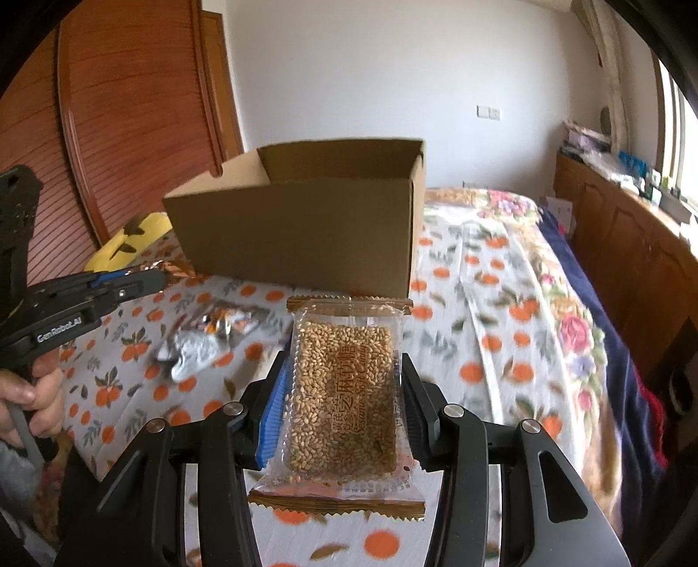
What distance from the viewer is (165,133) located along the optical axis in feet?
2.45

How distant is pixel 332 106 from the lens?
65.90 inches

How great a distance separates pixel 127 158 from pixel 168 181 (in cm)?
22.2

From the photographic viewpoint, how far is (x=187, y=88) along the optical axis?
0.77m

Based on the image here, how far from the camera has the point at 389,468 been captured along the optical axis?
7.4cm

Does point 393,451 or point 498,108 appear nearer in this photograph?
point 393,451

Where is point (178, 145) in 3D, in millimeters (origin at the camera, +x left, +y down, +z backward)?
(685, -566, -826)

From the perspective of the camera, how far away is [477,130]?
1527mm

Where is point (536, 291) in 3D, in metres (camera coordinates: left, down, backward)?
(-0.214, 0.008, -0.254)

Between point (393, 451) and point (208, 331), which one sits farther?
point (208, 331)

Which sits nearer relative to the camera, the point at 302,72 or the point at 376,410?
the point at 376,410

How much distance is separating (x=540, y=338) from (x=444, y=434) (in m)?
0.21

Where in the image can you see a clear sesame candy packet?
(345,393)

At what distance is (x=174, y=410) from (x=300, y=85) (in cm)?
214.1

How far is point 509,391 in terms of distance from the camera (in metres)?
0.17

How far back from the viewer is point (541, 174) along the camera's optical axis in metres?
1.54

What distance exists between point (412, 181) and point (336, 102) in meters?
1.92

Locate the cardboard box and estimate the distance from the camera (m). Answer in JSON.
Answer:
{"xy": [306, 235], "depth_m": 0.246}

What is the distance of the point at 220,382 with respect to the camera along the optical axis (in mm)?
205
